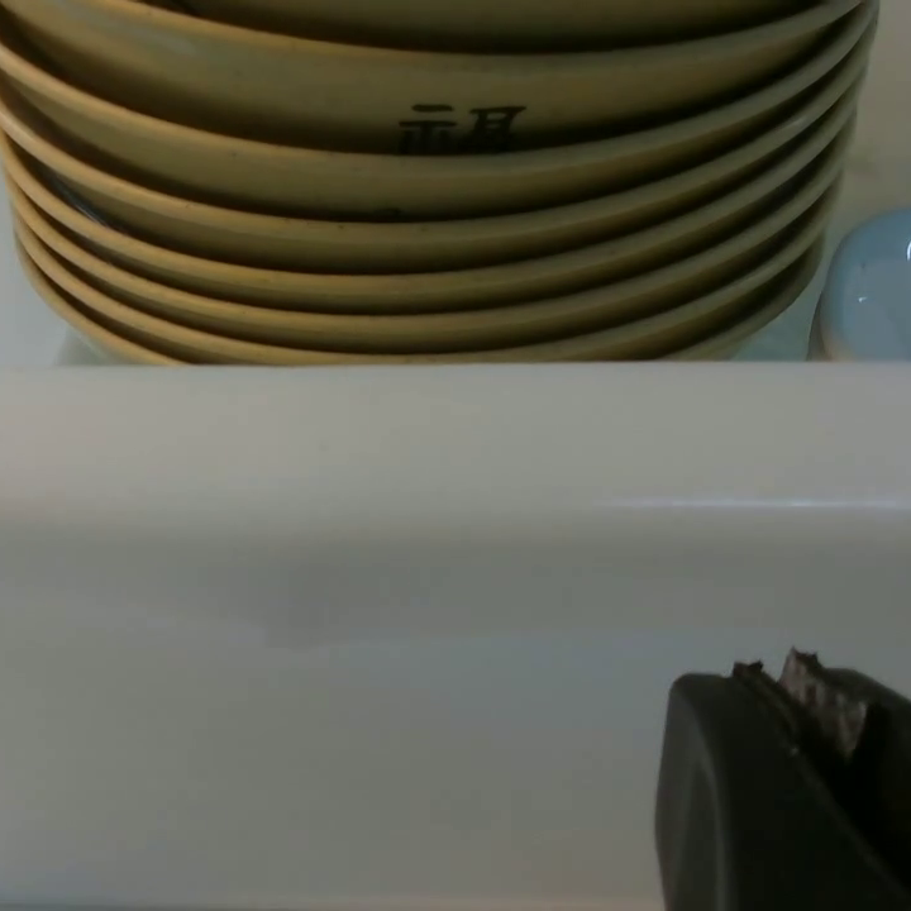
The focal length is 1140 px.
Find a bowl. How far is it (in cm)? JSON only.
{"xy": [235, 80], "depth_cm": 19.2}
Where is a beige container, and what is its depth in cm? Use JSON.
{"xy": [203, 166], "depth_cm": 20.4}
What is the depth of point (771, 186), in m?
0.225
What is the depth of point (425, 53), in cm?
18.4
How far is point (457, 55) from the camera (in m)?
0.183
